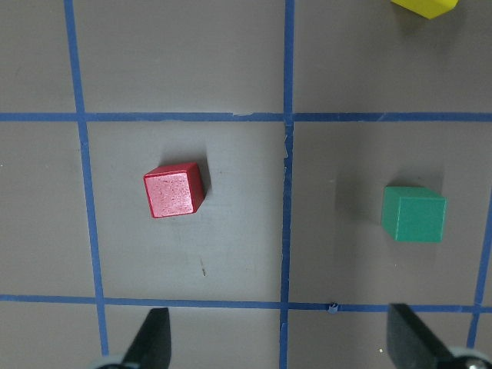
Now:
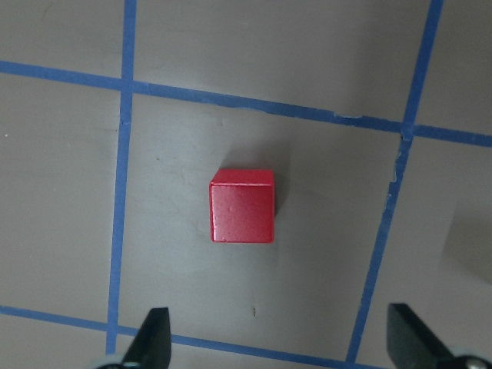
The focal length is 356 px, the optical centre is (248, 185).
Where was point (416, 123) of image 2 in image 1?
[293, 112]
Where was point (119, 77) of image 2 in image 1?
[75, 111]
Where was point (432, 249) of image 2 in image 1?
[326, 204]
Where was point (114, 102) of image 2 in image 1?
[74, 130]
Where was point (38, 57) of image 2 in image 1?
[16, 105]
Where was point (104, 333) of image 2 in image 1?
[95, 305]
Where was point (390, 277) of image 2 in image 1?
[300, 230]
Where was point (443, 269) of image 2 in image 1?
[339, 218]
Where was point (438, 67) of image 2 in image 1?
[299, 69]
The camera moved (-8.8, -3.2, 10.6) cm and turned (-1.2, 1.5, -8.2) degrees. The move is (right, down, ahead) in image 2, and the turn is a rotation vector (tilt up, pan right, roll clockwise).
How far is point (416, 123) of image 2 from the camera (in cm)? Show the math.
In image 1: (293, 112)
Lens distortion: small
With the camera's turn undone = (293, 112) rotated by (1.2, -1.5, 8.2) degrees = (294, 111)
Shift in x = 294 − 416 = -122 px
Pixels from centre = 294 − 248 = 46 px
Depth = (focal length × move right − pixels from centre × move ahead) ÷ shift = (356 × (-8.8) − 46 × 10.6) ÷ (-122) = (-3132.8 − 487.6) ÷ (-122) = -3620.4 ÷ (-122) = 29.7 cm
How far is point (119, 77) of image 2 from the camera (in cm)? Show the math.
In image 1: (75, 111)
Lens distortion: small
With the camera's turn undone = (75, 111) rotated by (1.2, -1.5, 8.2) degrees = (76, 77)
Shift in x = 76 − 119 = -43 px
Pixels from centre = 76 − 248 = -172 px
Depth = (focal length × move right − pixels from centre × move ahead) ÷ shift = (356 × (-8.8) − (-172) × 10.6) ÷ (-43) = (-3132.8 − (-1823.2)) ÷ (-43) = -1309.6 ÷ (-43) = 30.5 cm
